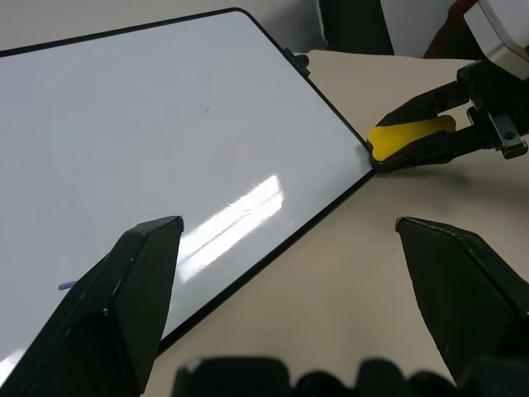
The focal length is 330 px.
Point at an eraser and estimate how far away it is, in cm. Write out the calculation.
Pixel: (409, 137)
Edge pixels: (372, 147), (448, 115)
Size in pixels = sqrt((448 - 372)^2 + (147 - 115)^2) = 82 px
Physical size ≈ 6.2 cm
Depth = focal length * physical size / size in pixels = 330 * 6.2 / 82 = 25.0 cm
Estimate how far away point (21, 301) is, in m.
0.145
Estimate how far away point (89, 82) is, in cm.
20.7
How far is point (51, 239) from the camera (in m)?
0.160
